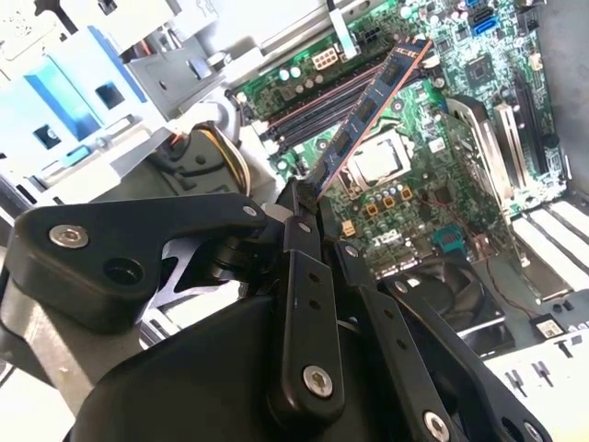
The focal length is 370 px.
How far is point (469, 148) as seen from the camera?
0.945 feet

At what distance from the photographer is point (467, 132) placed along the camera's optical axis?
274mm

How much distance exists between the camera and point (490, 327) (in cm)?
26.6

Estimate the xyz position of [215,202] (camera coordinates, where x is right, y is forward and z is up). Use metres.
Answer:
(-0.022, 0.105, 0.005)

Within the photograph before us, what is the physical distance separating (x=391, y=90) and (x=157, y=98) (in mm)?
123

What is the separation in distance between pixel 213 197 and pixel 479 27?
291mm

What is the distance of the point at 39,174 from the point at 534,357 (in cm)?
34.0

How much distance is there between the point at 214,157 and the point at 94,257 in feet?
0.994

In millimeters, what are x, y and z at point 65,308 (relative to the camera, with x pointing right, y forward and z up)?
(-41, 65, -16)

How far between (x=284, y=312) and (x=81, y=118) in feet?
0.557

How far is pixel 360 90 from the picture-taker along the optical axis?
1.021ft

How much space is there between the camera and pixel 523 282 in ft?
1.016

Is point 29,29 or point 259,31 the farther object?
point 259,31

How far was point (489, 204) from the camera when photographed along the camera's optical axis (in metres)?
0.317

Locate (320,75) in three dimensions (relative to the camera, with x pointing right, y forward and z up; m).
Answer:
(0.023, 0.308, 0.123)

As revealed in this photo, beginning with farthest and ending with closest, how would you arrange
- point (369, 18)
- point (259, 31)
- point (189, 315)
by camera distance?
point (259, 31), point (369, 18), point (189, 315)

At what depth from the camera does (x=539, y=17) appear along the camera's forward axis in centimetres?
28.1

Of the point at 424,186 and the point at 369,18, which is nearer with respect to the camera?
the point at 369,18

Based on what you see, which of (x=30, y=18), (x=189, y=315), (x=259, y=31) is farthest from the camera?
(x=259, y=31)

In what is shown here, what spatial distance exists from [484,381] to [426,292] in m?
0.241

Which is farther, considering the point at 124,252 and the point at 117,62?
the point at 117,62

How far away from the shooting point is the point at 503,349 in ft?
0.853

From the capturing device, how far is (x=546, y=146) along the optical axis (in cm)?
33.3
